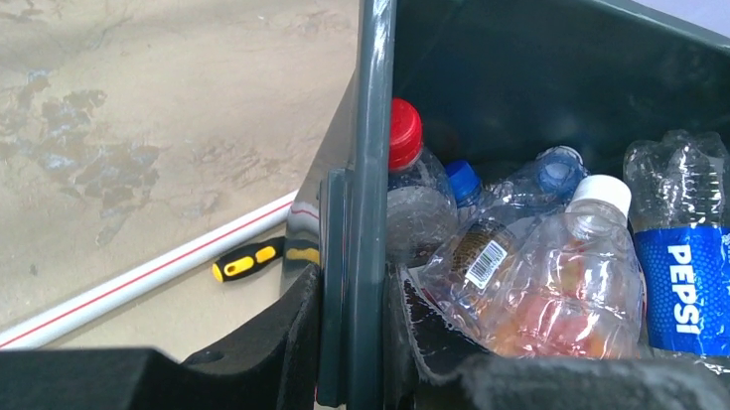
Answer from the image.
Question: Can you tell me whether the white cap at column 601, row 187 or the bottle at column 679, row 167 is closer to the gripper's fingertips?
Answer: the white cap

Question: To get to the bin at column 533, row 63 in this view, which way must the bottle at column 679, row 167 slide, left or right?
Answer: left

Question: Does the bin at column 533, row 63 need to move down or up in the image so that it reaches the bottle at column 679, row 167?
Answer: down

